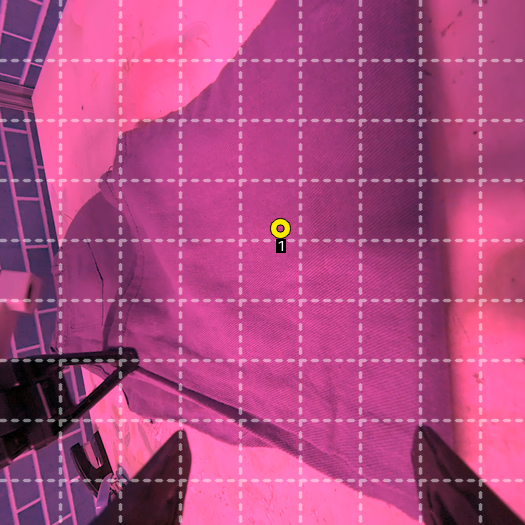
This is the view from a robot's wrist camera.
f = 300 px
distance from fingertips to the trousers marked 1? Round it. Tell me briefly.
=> About 11 cm straight-line.
